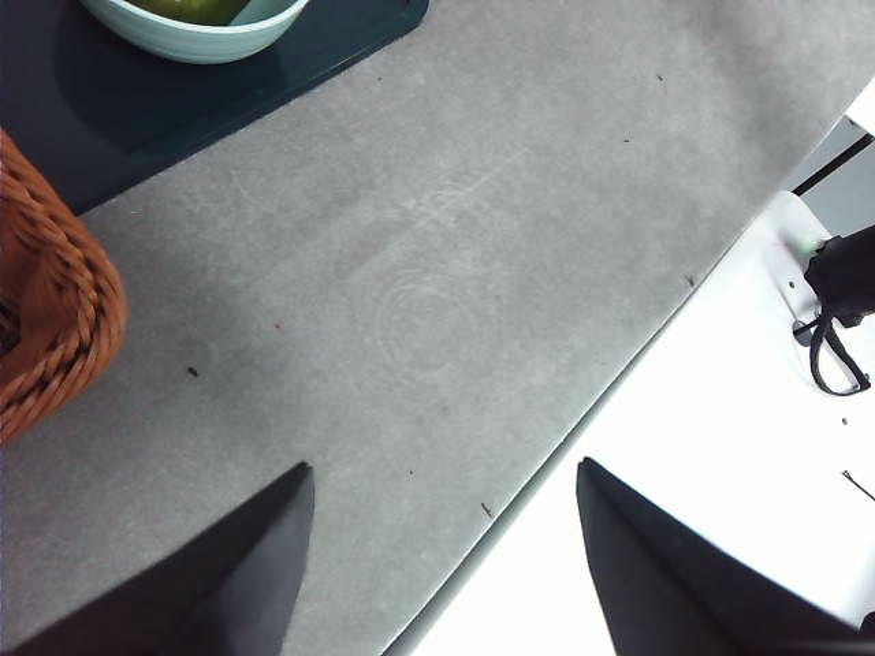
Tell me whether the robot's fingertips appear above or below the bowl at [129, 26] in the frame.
The robot's fingertips appear below the bowl at [129, 26] in the frame.

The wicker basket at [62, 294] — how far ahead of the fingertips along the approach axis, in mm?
101 mm.

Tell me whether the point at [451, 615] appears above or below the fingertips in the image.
In the image, the point at [451, 615] is below the fingertips.

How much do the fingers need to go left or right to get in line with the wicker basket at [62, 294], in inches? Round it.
Something like 5 in to the left.

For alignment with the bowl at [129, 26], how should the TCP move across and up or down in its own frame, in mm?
It's 141 mm to the left and 100 mm up in the gripper's frame.

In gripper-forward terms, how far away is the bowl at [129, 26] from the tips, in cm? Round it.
About 20 cm along the axis.

